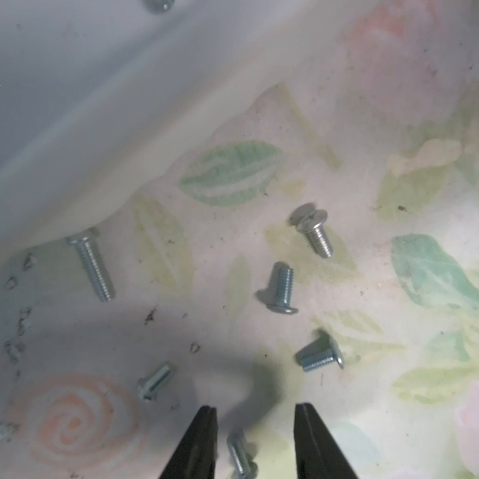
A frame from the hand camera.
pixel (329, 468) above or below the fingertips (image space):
below
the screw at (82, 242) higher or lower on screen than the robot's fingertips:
higher
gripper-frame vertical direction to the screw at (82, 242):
up
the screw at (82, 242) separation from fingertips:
0.080 m
